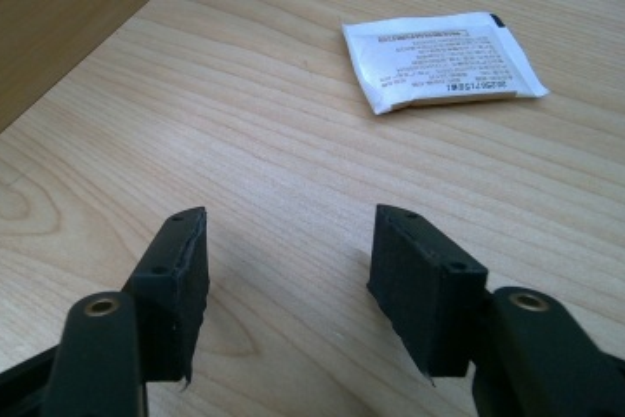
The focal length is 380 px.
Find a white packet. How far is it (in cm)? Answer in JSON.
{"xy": [440, 59], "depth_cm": 13.6}
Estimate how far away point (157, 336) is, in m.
0.067
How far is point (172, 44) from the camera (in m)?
0.161
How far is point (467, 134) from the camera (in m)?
0.129
